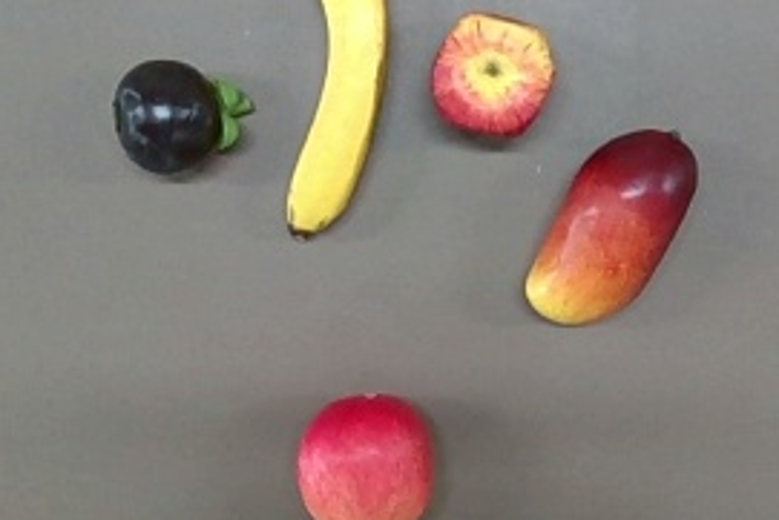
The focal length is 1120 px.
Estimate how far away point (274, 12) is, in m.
0.641
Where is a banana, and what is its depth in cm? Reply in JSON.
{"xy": [343, 61], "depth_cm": 60.7}
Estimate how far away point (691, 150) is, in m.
0.612
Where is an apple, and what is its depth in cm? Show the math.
Position in the image: (495, 73)
Edges: (434, 62), (550, 94)
Size in the image = √((550 - 434)² + (94 - 62)²) = 120 px
Real size ≈ 6.3 cm
Distance from the camera = focal length × real size / size in the image = 1120 × 6.3 / 120 = 58.8 cm
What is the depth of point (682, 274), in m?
0.649
